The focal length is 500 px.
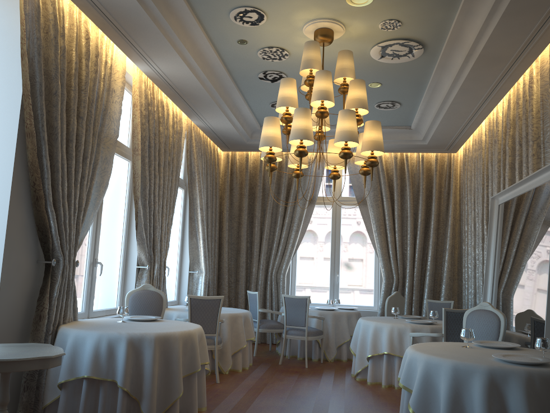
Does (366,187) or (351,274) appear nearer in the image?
(366,187)

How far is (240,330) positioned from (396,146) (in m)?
4.98

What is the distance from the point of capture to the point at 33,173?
4691 mm

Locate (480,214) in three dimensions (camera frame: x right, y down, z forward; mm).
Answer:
(3511, 129, 8490)

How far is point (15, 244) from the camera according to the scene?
181 inches

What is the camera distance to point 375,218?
33.4 feet

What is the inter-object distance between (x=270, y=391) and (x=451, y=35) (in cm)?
475

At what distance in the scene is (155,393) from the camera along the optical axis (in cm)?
450

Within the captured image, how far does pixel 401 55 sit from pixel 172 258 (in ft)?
18.6

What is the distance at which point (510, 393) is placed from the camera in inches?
139

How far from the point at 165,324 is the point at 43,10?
11.1ft

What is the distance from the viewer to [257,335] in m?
8.68

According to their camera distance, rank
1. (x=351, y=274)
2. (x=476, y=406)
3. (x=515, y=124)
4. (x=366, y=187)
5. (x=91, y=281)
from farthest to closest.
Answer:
(x=351, y=274), (x=366, y=187), (x=515, y=124), (x=91, y=281), (x=476, y=406)

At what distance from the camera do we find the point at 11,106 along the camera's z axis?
4632mm

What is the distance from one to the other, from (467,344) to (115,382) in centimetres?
323

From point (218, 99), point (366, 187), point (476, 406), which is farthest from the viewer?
point (366, 187)

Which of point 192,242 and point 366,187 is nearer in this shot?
point 192,242

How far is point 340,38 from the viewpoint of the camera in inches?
241

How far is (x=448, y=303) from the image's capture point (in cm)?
860

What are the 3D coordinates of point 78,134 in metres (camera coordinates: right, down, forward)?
(-2.11, -0.77, 5.33)

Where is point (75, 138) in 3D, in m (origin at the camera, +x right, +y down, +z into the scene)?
(-2.08, -0.70, 5.19)

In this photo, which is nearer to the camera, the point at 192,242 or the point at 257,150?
the point at 192,242

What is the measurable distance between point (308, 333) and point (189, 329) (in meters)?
3.29
